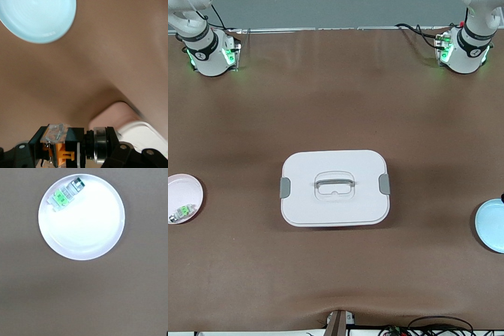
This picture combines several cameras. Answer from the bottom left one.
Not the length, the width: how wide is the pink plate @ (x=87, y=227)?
Best guess: 18.7 cm.
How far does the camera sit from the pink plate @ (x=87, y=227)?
About 63.8 cm.
